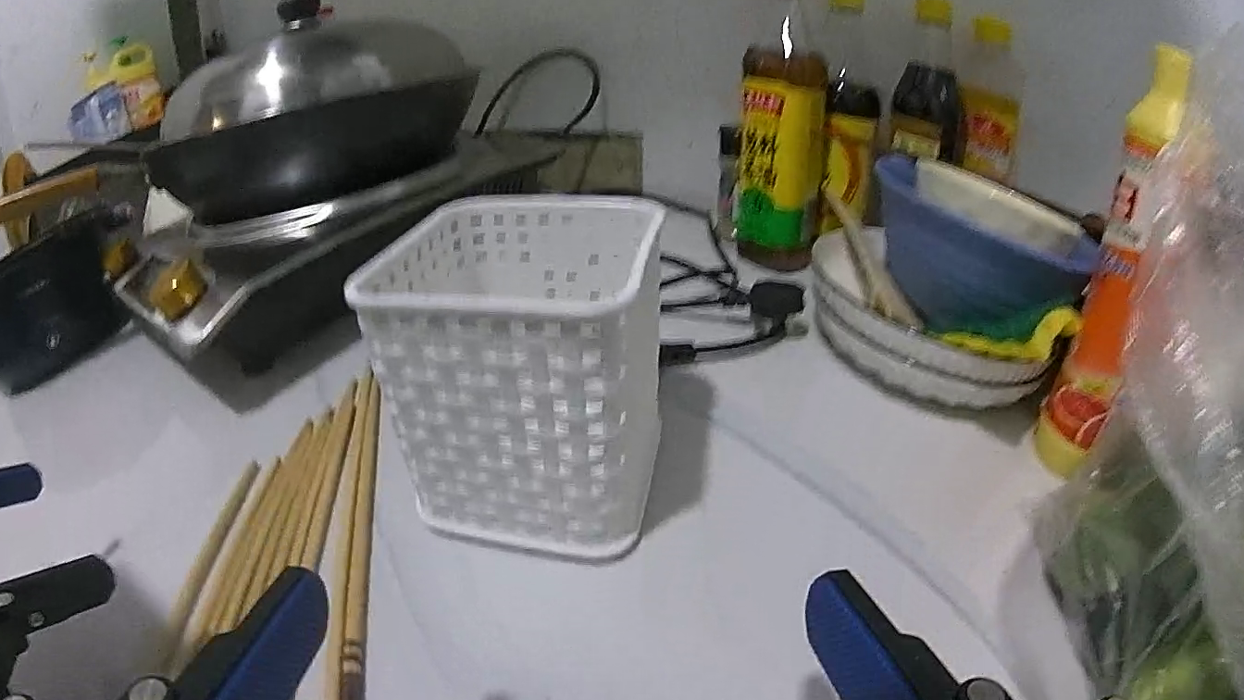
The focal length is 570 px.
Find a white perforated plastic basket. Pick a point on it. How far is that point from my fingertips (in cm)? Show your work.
Where the fingertips would meet: pixel (568, 560), depth ≈ 12.9 cm
White perforated plastic basket: pixel (517, 368), depth ≈ 17.6 cm
Ahead = object depth - fingertip depth = 17.6 - 12.9 = 4.7 cm
Right of the fingertips ≈ -1.5 cm
Down from the fingertips ≈ -4.7 cm
Total distance = sqrt(ahead^2 + right^2 + down^2) = sqrt(4.7^2 + (-1.5)^2 + (-4.7)^2) = 6.8 cm
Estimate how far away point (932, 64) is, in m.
0.318
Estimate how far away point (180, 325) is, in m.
0.298
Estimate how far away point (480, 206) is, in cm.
24.5
